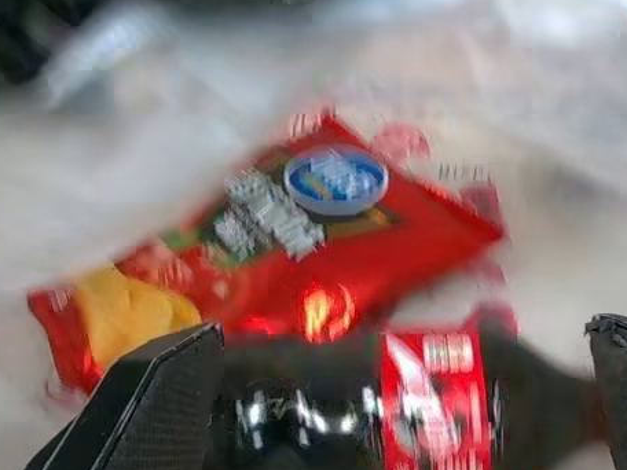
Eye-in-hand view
depth reading for the red chip packet near <289, 249> - 0.20 metres.
the dark cola bottle near <370, 412> depth estimate - 0.14 metres.
deeper object, the surface at <453, 338> vs the surface at <209, 243> - The surface at <209, 243>.
